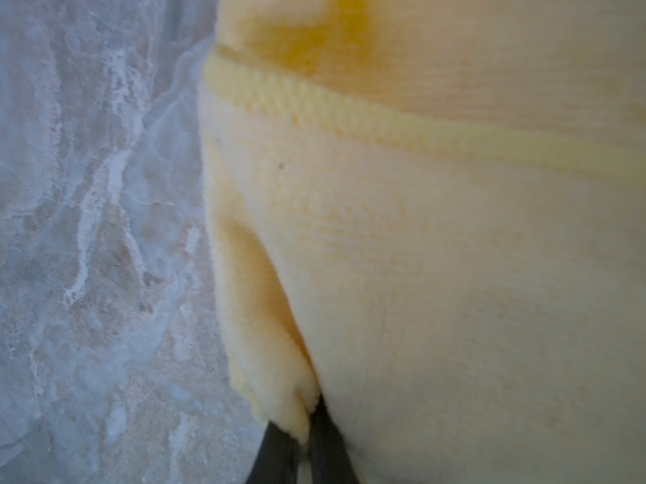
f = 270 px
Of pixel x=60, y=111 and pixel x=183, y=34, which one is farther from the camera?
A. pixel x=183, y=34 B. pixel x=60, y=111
B

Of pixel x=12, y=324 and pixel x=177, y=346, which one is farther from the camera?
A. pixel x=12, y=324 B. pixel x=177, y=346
A

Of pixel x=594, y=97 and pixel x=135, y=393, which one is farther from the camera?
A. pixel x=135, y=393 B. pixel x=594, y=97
A

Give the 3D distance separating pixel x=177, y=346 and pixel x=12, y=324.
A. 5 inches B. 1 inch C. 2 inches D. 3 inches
A

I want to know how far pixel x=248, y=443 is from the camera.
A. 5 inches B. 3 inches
A

